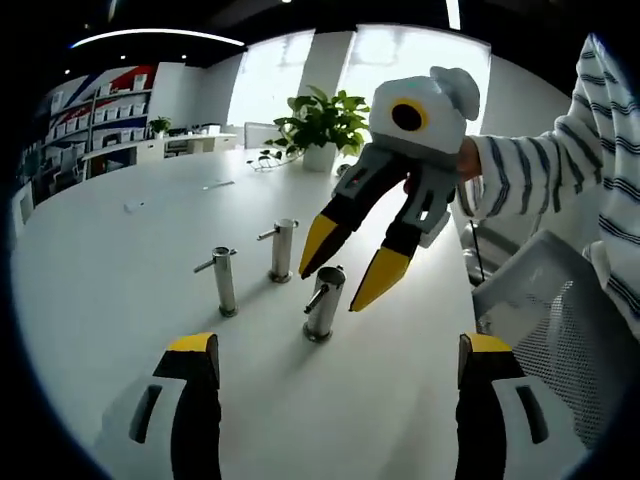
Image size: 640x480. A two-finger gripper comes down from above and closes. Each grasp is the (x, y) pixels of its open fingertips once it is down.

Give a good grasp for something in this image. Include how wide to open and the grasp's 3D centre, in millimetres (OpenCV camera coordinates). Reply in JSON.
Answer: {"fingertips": [[190, 304], [244, 269]], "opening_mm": 60, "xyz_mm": [-91, 33, 147]}

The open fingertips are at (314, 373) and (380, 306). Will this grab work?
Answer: No

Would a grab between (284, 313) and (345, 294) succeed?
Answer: Yes

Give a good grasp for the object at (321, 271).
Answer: [[266, 325], [358, 295]]

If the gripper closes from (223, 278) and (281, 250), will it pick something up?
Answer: No

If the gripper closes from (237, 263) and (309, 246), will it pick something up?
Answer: No

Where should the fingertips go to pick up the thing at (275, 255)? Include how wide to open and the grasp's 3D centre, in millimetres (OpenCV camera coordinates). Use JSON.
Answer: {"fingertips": [[250, 265], [295, 242]], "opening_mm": 65, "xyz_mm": [-59, 9, 204]}

